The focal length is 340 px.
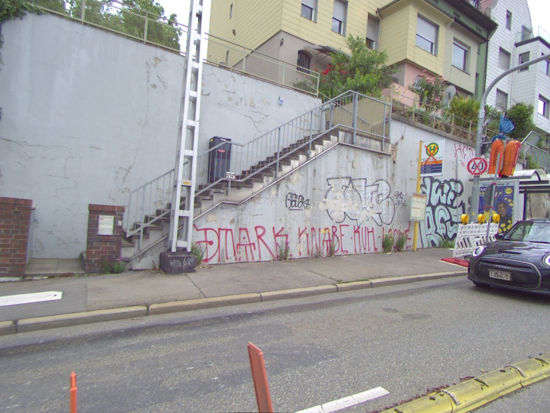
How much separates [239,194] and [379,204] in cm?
502

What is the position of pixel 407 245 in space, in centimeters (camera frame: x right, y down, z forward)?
(445, 128, 1167)

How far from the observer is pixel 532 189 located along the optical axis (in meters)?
16.0

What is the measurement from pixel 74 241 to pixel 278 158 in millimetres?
5431

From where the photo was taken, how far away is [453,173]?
44.6 ft

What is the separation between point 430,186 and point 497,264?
6210mm

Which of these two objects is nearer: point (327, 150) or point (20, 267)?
point (20, 267)

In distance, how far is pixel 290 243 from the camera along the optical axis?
900cm

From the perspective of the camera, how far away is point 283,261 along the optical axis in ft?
27.3

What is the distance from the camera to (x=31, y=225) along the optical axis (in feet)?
23.3

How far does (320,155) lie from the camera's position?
978cm

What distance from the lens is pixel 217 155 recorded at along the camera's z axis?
9274 millimetres

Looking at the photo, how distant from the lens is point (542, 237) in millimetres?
7201

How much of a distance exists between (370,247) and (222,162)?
5198 mm

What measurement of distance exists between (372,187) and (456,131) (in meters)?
6.86

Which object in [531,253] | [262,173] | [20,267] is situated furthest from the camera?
[262,173]

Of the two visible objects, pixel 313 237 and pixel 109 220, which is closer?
pixel 109 220

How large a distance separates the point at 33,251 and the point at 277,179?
587cm

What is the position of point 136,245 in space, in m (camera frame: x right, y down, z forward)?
(-2.83, 0.76, 6.77)

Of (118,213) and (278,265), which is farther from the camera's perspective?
(278,265)

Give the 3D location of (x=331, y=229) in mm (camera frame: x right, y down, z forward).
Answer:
(1621, 630, 9819)

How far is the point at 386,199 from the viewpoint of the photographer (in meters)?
11.2

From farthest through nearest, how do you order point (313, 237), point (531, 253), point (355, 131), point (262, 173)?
point (355, 131), point (313, 237), point (262, 173), point (531, 253)
